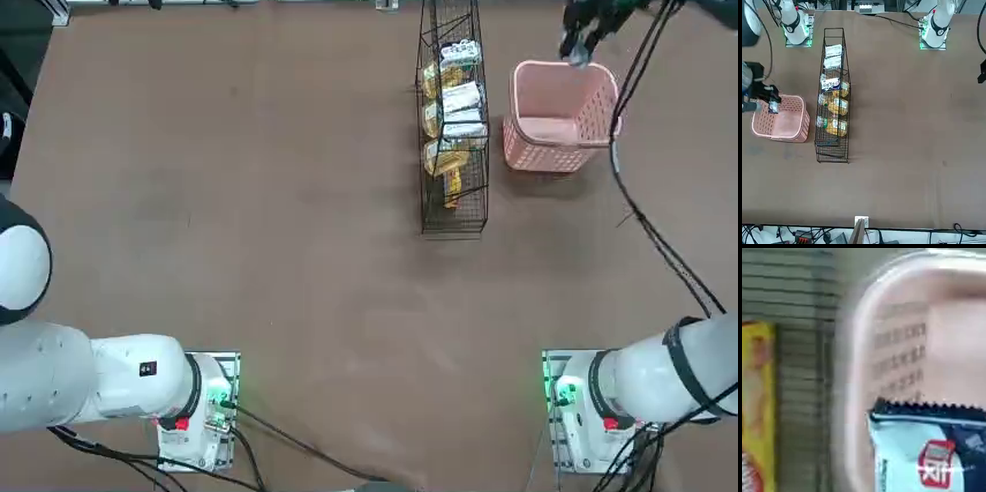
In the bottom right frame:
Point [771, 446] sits 54.1 cm from the camera.
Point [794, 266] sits 52.0 cm from the camera.
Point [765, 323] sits 51.4 cm from the camera.
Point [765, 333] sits 51.3 cm from the camera.
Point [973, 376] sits 47.6 cm from the camera.
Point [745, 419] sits 50.0 cm from the camera.
